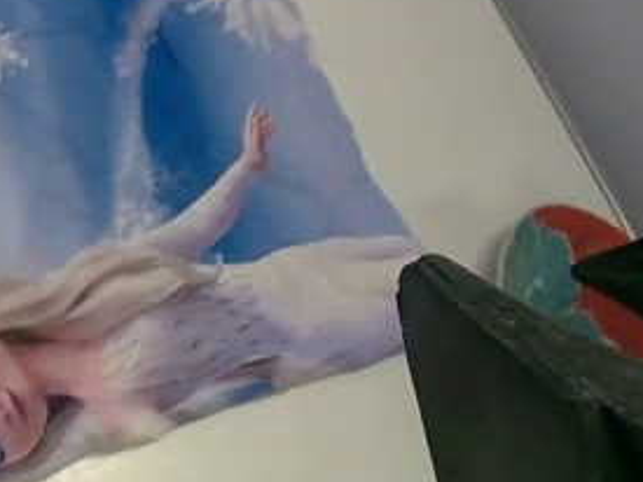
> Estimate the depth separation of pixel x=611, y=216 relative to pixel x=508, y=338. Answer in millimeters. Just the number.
690
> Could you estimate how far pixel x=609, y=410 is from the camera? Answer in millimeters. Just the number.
88
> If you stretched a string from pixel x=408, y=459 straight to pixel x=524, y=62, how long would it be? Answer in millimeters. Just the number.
417
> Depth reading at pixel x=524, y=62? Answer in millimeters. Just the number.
823
